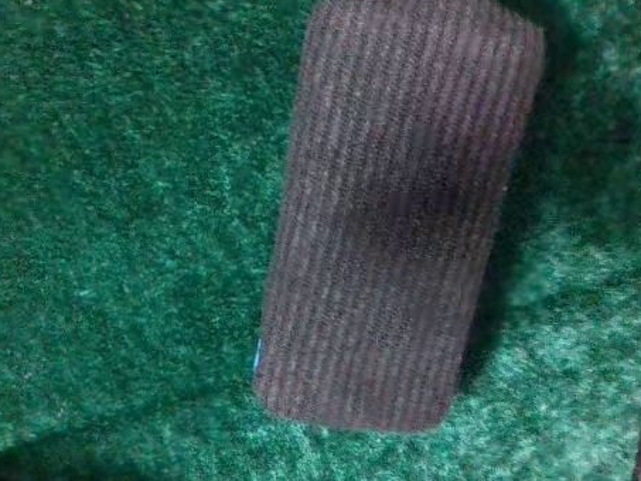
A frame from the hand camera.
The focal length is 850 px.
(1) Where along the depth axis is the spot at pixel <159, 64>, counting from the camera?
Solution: Somewhere near 23.1 cm.
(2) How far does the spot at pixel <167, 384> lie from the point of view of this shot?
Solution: It's about 25.9 cm away.
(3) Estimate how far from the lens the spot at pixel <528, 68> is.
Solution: Roughly 20.3 cm.
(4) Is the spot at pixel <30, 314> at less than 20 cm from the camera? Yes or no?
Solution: No
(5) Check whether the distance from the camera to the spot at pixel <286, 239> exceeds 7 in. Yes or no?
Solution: Yes
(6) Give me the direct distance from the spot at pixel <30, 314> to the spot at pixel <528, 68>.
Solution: They're about 15.9 cm apart.
